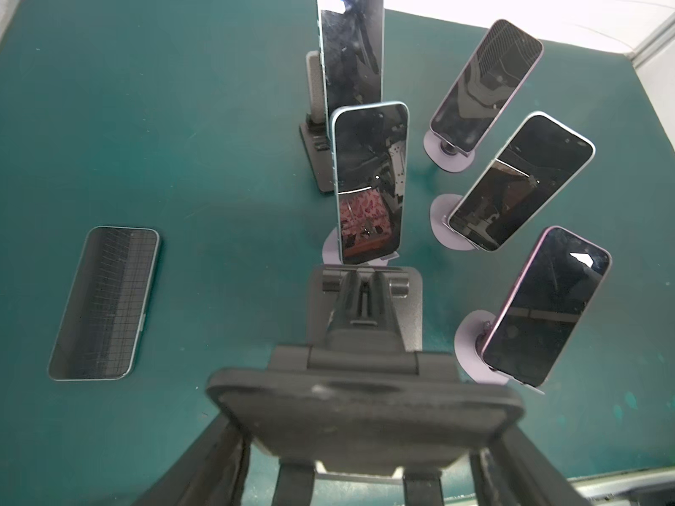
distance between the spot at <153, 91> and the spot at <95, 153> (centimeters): 11
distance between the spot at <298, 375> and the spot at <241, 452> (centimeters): 5
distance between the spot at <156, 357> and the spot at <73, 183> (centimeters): 22
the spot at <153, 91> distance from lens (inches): 16
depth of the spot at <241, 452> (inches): 4
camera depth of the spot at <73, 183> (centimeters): 35
